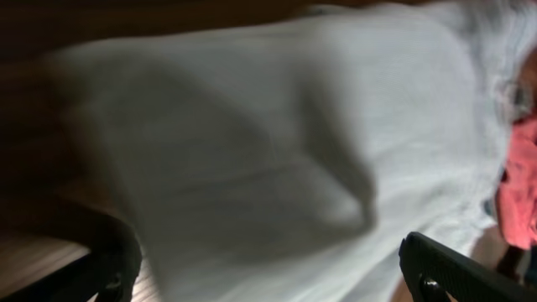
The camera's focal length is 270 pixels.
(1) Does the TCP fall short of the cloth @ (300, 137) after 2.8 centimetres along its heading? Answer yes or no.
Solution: yes
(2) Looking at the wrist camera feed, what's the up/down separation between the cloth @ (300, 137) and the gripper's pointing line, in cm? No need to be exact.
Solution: Offset is 2 centimetres up.
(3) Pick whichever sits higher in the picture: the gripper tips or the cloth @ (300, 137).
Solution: In the picture, the cloth @ (300, 137) appears higher than the gripper tips.
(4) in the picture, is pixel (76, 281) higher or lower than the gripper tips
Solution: Pixel (76, 281) is lower in the picture.
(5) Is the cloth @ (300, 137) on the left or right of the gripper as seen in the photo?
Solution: From what I can see, right.
